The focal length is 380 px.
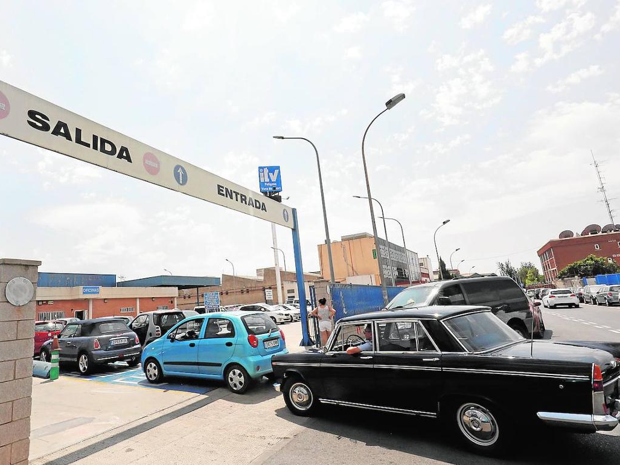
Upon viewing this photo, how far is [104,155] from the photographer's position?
728 cm

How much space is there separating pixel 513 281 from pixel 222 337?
8.90 m

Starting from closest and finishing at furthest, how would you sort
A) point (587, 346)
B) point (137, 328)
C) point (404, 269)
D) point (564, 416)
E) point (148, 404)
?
point (564, 416) < point (587, 346) < point (148, 404) < point (137, 328) < point (404, 269)

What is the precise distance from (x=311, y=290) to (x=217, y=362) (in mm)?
5344

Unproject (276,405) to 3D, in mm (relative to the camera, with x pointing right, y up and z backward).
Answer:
(-587, -3000, -6574)

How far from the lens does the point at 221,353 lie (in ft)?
25.1

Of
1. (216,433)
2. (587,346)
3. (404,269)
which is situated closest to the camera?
(587,346)

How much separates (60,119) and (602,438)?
911 cm

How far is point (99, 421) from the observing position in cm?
594

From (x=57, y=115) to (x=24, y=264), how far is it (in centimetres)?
345

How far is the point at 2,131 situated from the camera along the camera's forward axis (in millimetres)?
5592

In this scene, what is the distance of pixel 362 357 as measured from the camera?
5.28m

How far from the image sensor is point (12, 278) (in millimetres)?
4123

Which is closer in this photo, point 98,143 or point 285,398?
point 285,398

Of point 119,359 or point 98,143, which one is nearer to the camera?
point 98,143

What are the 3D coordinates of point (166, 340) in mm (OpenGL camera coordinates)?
(-3309, -2488, -8539)

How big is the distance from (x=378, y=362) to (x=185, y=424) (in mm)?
3158

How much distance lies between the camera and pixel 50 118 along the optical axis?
631cm

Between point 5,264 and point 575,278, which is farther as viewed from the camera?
point 575,278

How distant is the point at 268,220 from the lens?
42.1 ft

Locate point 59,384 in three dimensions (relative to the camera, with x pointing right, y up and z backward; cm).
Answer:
(-607, -369, -884)

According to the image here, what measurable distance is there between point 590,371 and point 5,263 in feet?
20.1

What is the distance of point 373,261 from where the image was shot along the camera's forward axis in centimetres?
5649
